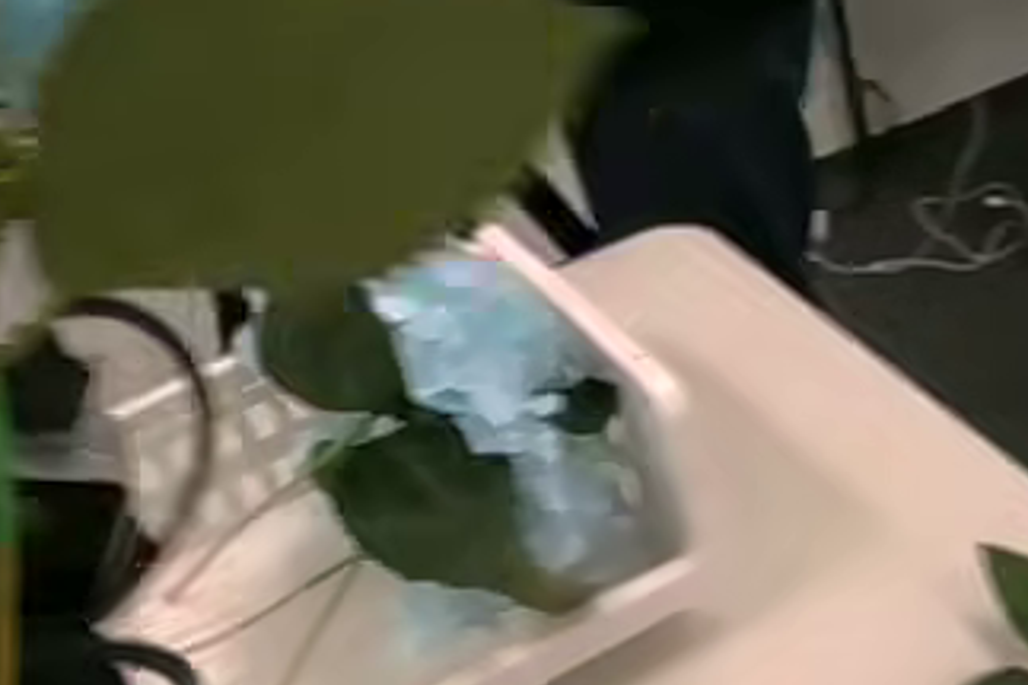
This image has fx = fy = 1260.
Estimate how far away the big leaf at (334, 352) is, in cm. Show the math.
Physical size ≈ 6.6 cm
Edge pixels: (259, 352), (393, 352)
Size in the image = 393 − 259 = 134 px
Distance = focal length × physical size / size in the image = 1260 × 6.6 / 134 = 62.1 cm
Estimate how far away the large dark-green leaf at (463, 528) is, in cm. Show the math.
Physical size ≈ 6.6 cm
Edge pixels: (393, 569), (517, 498)
Size in the image = √((517 − 393)² + (569 − 498)²) = 143 px
Distance = focal length × physical size / size in the image = 1260 × 6.6 / 143 = 58.2 cm
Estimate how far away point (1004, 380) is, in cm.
189.8
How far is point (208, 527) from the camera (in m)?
0.781
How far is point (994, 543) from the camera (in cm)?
61.6
